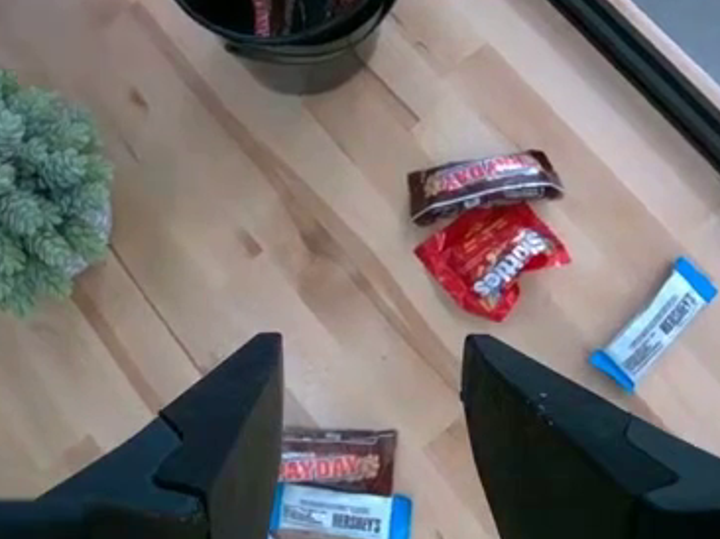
If a tool must reach the dark brown candy bar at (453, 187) from the side facing the brown wrapper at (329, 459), is that left or right, from the camera's view? Answer: Left
Using top-left origin pixel coordinates, which of the red sweet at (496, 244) or the brown wrapper has the maximum vertical coordinate? Answer: The brown wrapper
To centre the red sweet in the frame, would a right or left pan of the camera help? Answer: Right
Which would be the incorrect pick if the instruction was 'take the one on the right in this view', the brown wrapper or the red sweet? Answer: The brown wrapper
If a scanner read this picture from top to bottom, which of the brown wrapper or the dark brown candy bar would get scanned last? Answer: The brown wrapper
